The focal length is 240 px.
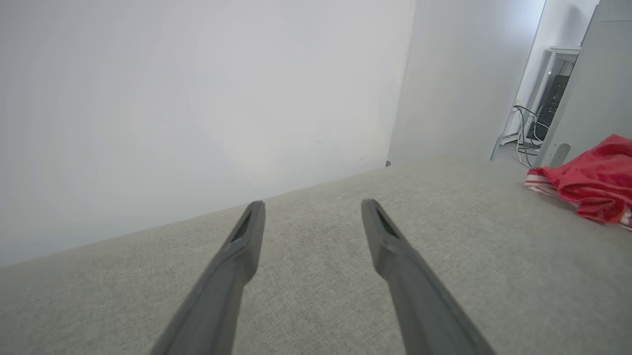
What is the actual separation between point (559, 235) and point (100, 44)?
1.865 feet

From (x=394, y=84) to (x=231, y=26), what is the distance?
422mm

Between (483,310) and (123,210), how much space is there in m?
0.465

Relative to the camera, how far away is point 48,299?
177mm

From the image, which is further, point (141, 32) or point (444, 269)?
point (141, 32)

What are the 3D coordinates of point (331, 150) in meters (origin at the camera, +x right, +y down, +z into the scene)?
(0.039, -0.046, 0.583)

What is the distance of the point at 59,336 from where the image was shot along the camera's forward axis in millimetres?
150

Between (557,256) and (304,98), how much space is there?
43.3cm

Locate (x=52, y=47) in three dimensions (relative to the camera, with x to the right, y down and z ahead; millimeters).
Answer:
(-287, -133, 249)

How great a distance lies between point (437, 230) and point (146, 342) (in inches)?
10.37

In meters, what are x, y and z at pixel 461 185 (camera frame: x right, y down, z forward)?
(0.217, 0.025, 0.360)

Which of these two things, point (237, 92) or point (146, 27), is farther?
point (237, 92)

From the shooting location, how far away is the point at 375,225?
9.0cm

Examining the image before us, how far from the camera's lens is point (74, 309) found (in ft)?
0.557

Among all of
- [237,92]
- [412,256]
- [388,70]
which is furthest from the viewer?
[388,70]

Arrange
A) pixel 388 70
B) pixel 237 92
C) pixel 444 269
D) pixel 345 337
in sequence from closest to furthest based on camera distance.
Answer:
pixel 345 337, pixel 444 269, pixel 237 92, pixel 388 70

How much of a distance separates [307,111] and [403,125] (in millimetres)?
340

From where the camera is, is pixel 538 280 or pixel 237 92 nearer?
pixel 538 280

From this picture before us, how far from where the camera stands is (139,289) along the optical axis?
188mm

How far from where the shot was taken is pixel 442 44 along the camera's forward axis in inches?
25.76

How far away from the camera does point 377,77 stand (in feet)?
1.924

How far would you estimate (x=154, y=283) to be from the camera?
193 mm

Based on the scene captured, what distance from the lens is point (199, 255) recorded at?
22.4 centimetres
